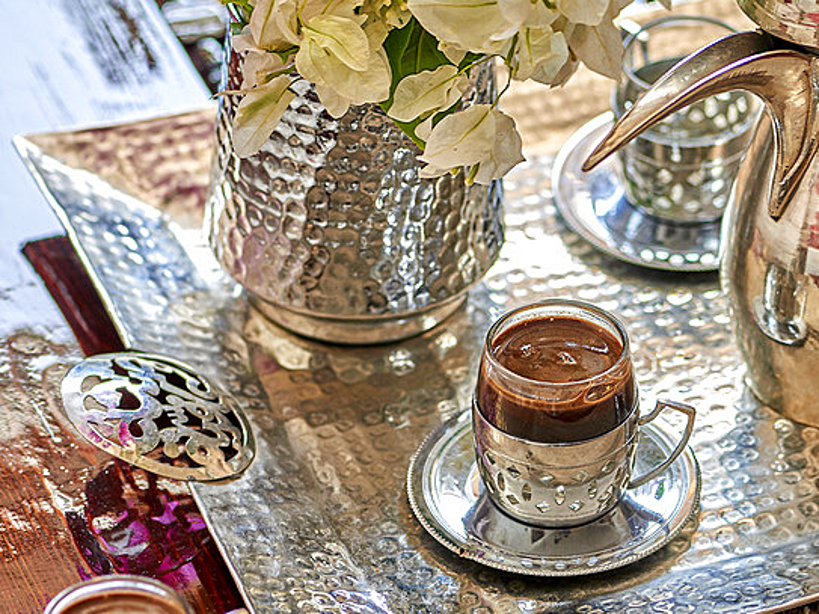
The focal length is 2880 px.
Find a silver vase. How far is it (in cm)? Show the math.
Location: (349, 222)
Opposite edges: (213, 177), (487, 267)
Size in the image = sqrt((487 - 213)**2 + (267 - 177)**2) = 288 px
Real size ~ 11.1 cm
Distance from the camera = focal length * real size / size in the image = 2880 * 11.1 / 288 = 111.0 cm
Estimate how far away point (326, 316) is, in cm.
111.6
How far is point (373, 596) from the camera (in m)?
1.01
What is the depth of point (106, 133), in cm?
125.0
